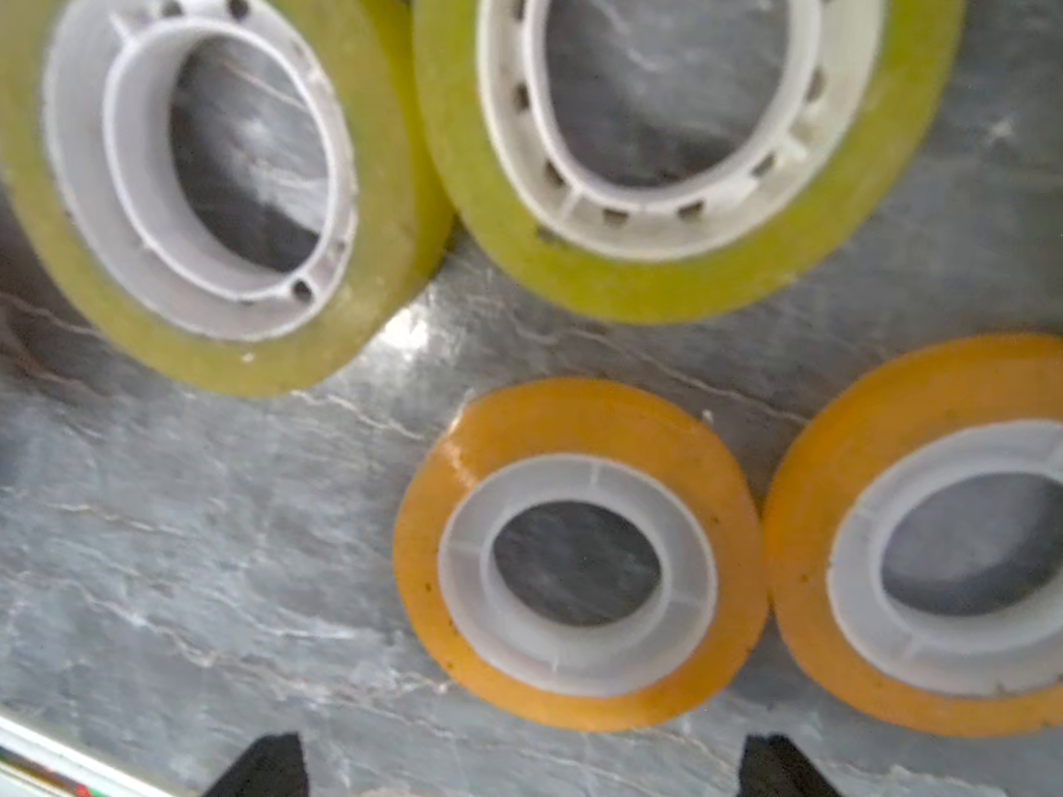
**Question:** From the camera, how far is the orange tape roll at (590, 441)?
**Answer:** The camera is 8.7 centimeters from the orange tape roll at (590, 441).

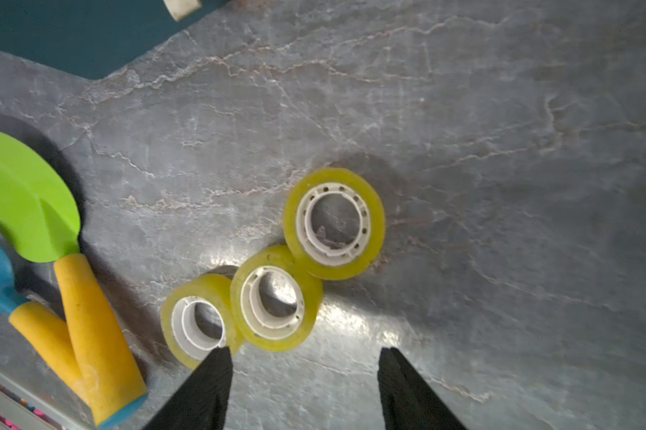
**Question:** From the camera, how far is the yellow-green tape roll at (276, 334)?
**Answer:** The camera is 13.2 centimeters from the yellow-green tape roll at (276, 334).

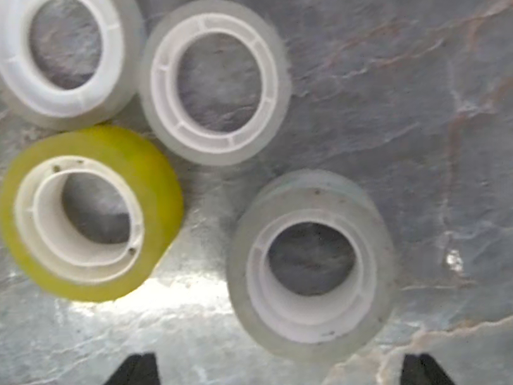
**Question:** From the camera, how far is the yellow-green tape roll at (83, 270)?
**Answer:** The camera is 12.4 centimeters from the yellow-green tape roll at (83, 270).

